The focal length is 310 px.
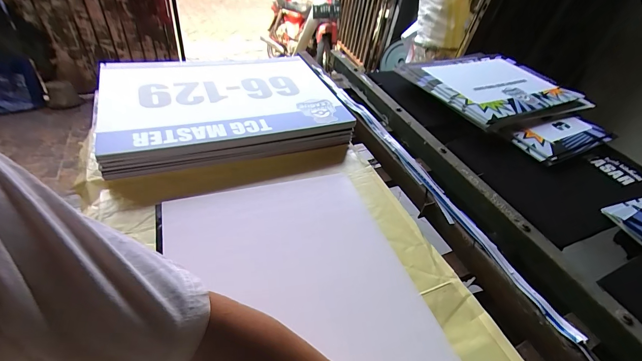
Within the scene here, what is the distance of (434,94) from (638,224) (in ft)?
2.076

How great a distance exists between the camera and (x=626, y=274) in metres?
0.655

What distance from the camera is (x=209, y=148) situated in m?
0.686

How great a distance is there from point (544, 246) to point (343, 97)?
0.655 meters

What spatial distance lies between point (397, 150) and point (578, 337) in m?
0.492

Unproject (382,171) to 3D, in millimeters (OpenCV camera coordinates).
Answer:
(170, -26, 848)

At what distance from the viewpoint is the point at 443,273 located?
1.981 ft

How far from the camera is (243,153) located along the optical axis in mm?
730

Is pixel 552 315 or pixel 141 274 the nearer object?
pixel 141 274

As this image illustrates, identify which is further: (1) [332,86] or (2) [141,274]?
(1) [332,86]

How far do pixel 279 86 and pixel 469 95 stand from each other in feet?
2.116

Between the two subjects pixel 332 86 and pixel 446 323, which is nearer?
pixel 446 323

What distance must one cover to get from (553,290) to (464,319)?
22.3 cm

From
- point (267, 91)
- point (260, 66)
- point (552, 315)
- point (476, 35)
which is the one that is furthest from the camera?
point (476, 35)

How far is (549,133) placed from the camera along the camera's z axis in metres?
1.004

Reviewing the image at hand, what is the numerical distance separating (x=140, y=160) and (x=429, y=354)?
657 mm

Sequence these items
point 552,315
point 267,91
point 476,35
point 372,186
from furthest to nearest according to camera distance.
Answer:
point 476,35
point 267,91
point 372,186
point 552,315

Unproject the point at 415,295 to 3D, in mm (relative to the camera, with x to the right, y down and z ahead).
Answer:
(172, 211, 562)

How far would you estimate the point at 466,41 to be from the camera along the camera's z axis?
1.973m

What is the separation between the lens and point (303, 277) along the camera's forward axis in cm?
60.1

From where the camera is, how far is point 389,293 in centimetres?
57.3

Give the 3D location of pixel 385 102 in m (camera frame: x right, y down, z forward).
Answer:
(0.205, -0.248, 0.972)

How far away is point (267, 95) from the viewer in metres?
0.862
